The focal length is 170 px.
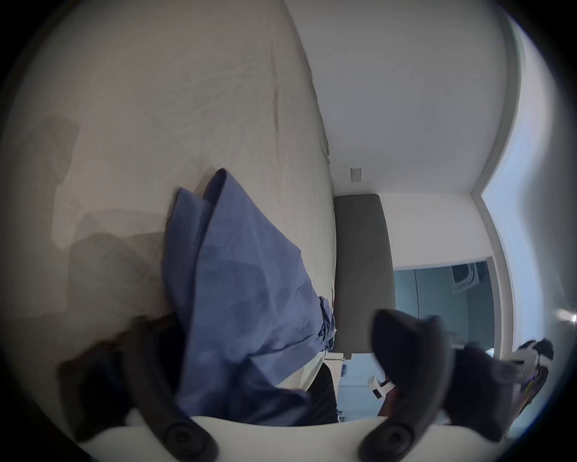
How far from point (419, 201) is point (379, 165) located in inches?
25.60

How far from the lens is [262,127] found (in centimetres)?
18.8

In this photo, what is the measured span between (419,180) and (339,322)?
157.2 cm

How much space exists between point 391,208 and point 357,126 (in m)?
0.895

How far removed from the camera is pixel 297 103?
0.371 metres

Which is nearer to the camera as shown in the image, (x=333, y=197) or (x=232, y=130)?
(x=232, y=130)

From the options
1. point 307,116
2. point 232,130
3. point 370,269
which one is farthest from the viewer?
point 370,269

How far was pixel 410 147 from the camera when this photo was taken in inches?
44.08

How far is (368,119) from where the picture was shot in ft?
3.382

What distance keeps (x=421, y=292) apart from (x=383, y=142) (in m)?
5.061

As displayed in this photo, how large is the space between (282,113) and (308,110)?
0.381 m

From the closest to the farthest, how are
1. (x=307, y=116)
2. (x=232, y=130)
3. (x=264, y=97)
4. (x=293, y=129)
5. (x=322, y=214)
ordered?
(x=232, y=130)
(x=264, y=97)
(x=293, y=129)
(x=307, y=116)
(x=322, y=214)

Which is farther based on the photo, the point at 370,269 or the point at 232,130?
the point at 370,269

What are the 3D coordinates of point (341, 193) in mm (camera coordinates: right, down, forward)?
(575, -414, 1771)

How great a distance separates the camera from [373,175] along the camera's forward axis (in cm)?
148.7

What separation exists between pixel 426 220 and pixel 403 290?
400.4cm

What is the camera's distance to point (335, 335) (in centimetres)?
105.8

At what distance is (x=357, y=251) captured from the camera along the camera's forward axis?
1365mm

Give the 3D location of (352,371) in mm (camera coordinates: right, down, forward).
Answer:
(1476, 3258, 2919)

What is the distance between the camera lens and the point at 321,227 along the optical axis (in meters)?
0.664

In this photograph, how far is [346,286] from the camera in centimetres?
123.9

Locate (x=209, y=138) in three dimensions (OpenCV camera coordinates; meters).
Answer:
(-0.058, -0.069, 0.105)

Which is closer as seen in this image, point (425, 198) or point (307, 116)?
point (307, 116)
